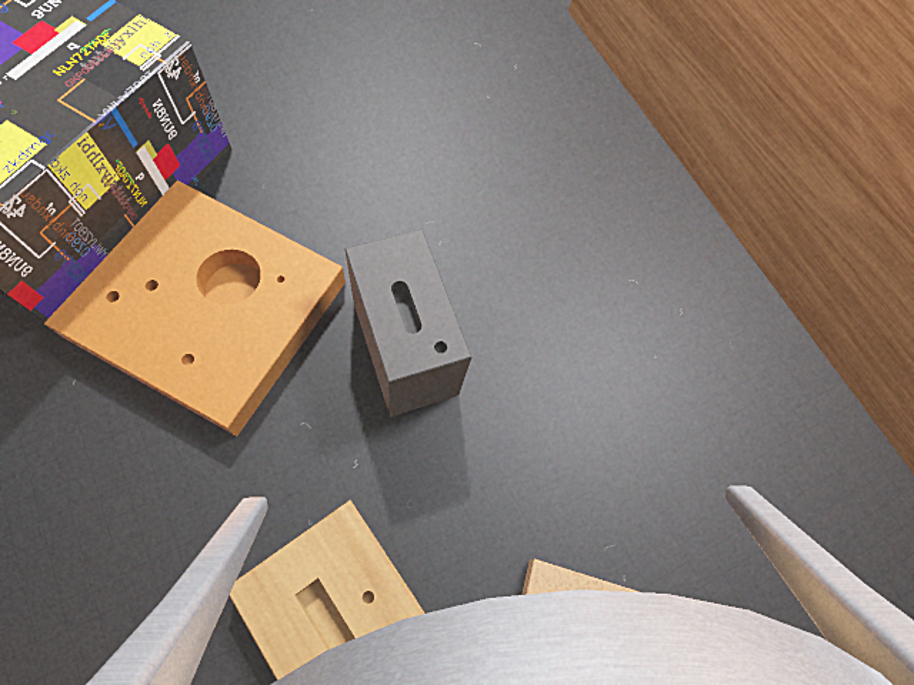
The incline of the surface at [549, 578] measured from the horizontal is 0 degrees.
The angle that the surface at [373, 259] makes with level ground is 0 degrees.
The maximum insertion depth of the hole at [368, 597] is 5 millimetres.
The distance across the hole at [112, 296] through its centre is 6 millimetres.
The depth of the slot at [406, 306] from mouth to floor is 8 millimetres.
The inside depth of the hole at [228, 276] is 15 millimetres.
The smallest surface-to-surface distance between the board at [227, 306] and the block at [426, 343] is 10 millimetres.
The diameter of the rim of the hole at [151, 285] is 6 millimetres.
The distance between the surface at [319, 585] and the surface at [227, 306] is 142 millimetres.
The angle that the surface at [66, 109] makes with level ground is 0 degrees.
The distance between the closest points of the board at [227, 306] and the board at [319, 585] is 61 millimetres.
